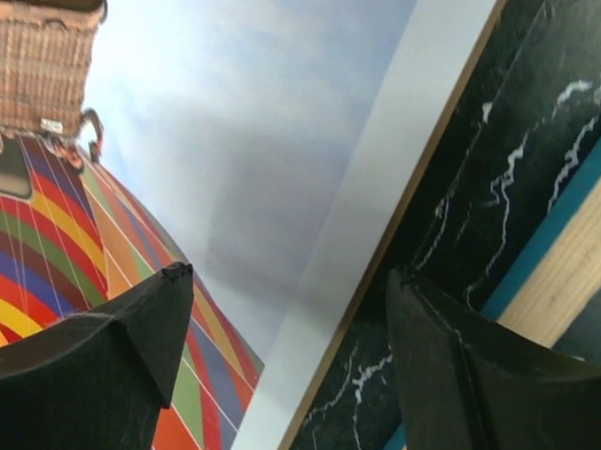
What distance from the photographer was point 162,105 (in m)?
0.155

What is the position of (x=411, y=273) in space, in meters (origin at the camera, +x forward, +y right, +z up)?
(0.134, 0.030, -0.013)

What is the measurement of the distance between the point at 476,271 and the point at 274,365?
78 mm

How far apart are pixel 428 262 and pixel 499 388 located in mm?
84

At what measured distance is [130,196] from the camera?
173 mm

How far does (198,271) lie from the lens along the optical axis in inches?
6.83

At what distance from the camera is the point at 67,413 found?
0.241 ft

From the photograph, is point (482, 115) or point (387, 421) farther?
point (387, 421)

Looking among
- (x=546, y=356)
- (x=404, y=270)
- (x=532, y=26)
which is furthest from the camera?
(x=404, y=270)

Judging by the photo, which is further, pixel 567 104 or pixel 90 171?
pixel 90 171

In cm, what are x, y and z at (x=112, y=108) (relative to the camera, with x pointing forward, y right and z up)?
(16.2, -6.1, 3.8)

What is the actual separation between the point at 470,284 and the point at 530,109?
0.171ft

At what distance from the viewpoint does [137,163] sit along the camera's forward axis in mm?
166

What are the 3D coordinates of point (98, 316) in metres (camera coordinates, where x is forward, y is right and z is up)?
(0.100, -0.040, -0.018)

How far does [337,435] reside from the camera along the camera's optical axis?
0.185 m

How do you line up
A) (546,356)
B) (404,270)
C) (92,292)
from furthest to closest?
(92,292) > (404,270) > (546,356)

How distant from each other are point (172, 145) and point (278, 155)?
37 mm

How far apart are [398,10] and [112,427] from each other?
11.0cm

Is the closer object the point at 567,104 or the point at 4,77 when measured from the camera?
the point at 567,104

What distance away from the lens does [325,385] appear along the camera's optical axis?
17.8cm

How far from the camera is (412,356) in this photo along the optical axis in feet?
0.374

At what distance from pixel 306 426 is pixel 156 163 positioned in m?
0.111

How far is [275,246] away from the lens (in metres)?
0.158
